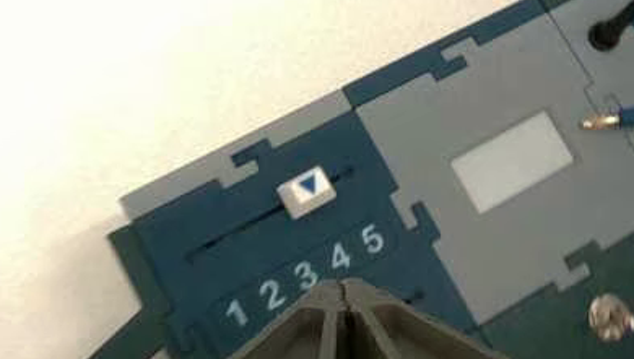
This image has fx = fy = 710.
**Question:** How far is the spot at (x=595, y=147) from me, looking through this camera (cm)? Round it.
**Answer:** Looks like 30 cm.

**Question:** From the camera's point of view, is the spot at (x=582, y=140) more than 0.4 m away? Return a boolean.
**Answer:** False

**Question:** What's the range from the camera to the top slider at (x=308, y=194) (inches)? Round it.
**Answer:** Somewhere near 10 in.

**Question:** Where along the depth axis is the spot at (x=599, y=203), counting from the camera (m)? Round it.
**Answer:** Its depth is about 0.29 m.

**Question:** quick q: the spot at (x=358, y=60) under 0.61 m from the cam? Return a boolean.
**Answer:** True

